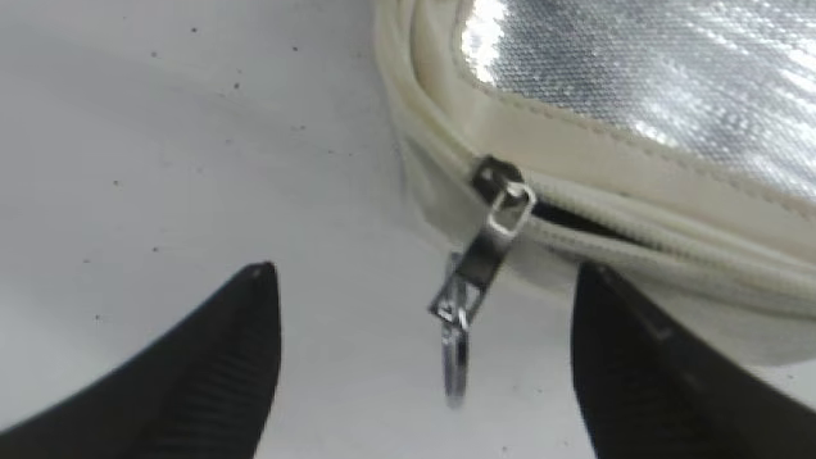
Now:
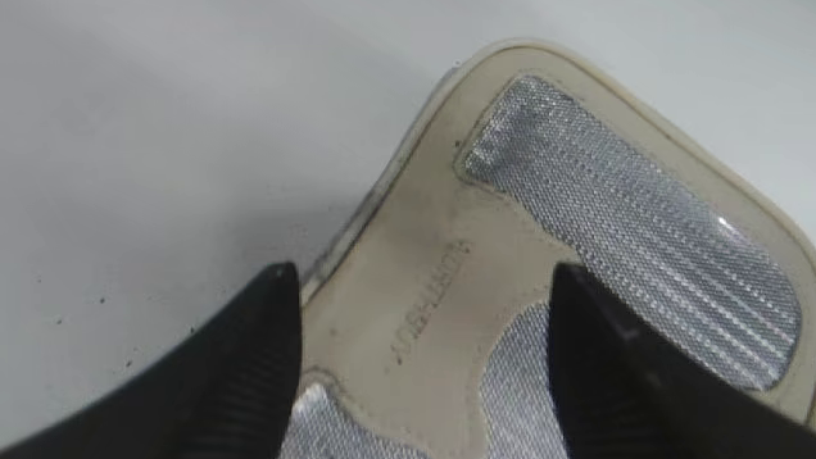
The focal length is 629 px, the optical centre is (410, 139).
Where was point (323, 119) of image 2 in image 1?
out of view
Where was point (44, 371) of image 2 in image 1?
[154, 111]
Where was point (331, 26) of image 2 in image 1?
out of view
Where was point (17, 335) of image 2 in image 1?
[118, 80]
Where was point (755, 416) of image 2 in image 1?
on the gripper
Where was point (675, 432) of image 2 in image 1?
on the gripper
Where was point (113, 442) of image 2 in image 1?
on the gripper
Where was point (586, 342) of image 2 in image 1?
on the gripper
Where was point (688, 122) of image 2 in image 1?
out of view
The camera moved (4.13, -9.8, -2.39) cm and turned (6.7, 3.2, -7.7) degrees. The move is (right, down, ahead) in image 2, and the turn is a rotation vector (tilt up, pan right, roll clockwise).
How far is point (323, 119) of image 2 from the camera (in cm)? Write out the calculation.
Same point in image 1: out of view, so can't triangulate
Depth by eye ≈ 34.3 cm
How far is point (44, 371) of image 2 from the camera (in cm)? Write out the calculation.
Same point in image 1: (154, 111)
Lens distortion: small
With the camera's turn undone = (154, 111) rotated by (-6.7, -3.2, 7.7) degrees = (114, 147)
Disparity in y = 147 − 371 = -224 px
Pixels from centre = 147 − 139 = 8 px
Depth = (focal length × move down − pixels from centre × move ahead) / disparity = (629 × (-9.8) − 8 × (-2.39)) / (-224) = (-6164.2 − (-19.12)) / (-224) = -6145.08 / (-224) = 27.4 cm
